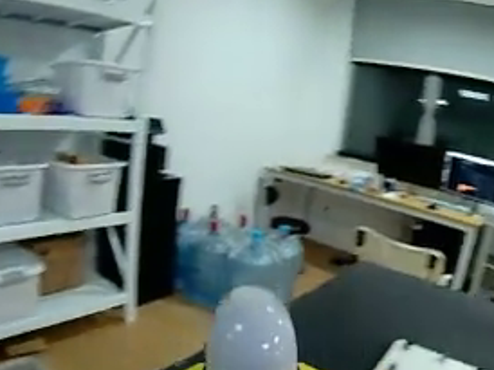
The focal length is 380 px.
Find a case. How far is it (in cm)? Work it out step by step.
Pixel: (251, 358)
Opposite edges: (206, 359), (296, 352)
Apparent span = √((296 − 206)² + (359 − 352)²) = 90 px
Physical span ≈ 2.4 cm
Depth = focal length × physical span ÷ apparent span = 380 × 2.4 ÷ 90 = 10.1 cm
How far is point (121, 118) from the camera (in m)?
1.504
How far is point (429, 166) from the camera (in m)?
2.620
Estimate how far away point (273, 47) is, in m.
2.712
